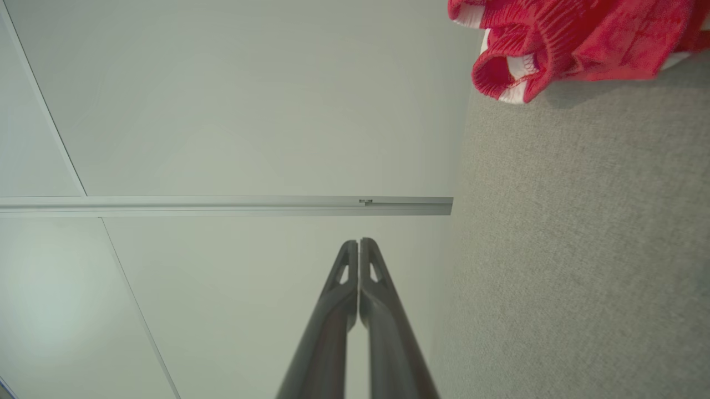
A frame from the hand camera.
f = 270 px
- Find the depth of the spot at pixel <521, 200>. Give it in cm. A rough figure will do. Answer in JSON.
- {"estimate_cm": 22}
- Which is nearer in depth, the spot at pixel <473, 256> or the spot at pixel <84, 147>? Answer in JSON.
- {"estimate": "spot at pixel <473, 256>"}
- whats closer to the camera the spot at pixel <628, 178> or the spot at pixel <563, 92>
Answer in JSON.
- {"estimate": "spot at pixel <628, 178>"}
- How far is the spot at pixel <396, 91> from where the picture was taken in cm? A rough figure will do. Answer in JSON.
- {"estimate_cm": 62}
- At what distance from the camera does the spot at pixel <146, 239> appear in cm? A rough figure will do. Answer in JSON.
- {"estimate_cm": 81}
